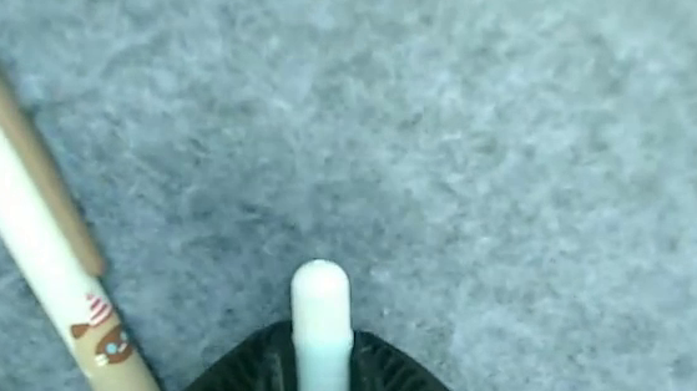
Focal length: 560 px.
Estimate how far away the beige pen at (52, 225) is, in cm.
10.1
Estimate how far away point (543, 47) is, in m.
0.095
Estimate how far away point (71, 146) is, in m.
0.102
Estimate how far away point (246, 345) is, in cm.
11.2
